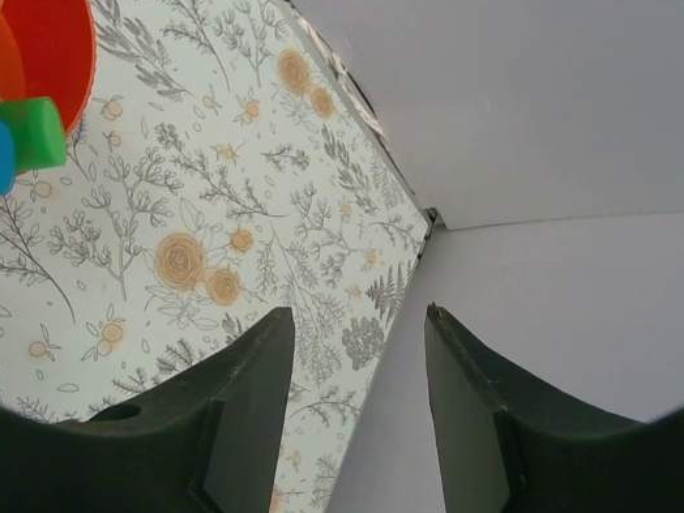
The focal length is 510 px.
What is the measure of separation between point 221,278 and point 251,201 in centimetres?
6.7

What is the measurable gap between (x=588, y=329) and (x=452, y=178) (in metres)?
0.224

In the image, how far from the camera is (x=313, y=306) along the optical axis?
18.20 inches

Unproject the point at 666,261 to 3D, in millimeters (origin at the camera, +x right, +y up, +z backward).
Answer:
(313, -5, -478)

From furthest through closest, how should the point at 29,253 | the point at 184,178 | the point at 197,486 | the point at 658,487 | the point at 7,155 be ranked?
the point at 184,178 → the point at 29,253 → the point at 7,155 → the point at 197,486 → the point at 658,487

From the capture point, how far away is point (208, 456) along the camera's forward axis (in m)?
0.070

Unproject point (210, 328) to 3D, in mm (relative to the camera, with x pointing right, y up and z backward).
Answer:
(-95, -52, -378)

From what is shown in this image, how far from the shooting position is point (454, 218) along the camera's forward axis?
25.30 inches

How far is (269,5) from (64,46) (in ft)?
0.803

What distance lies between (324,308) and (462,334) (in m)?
0.360

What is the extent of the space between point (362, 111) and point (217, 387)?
498 millimetres

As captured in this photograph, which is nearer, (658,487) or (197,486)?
(658,487)

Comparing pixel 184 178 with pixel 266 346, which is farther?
pixel 184 178

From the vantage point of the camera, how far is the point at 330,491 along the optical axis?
0.471 metres

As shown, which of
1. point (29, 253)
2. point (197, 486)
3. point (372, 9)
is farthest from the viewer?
point (372, 9)

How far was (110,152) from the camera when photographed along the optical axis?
12.85 inches

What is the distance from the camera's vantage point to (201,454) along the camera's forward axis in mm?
68

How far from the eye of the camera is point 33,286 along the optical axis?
0.954 ft

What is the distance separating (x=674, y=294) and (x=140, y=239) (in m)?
0.454

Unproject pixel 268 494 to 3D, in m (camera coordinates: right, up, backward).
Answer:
(-0.016, -0.052, -0.112)

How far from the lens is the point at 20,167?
193mm

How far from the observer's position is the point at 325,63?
507mm

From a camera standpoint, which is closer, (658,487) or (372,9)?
(658,487)
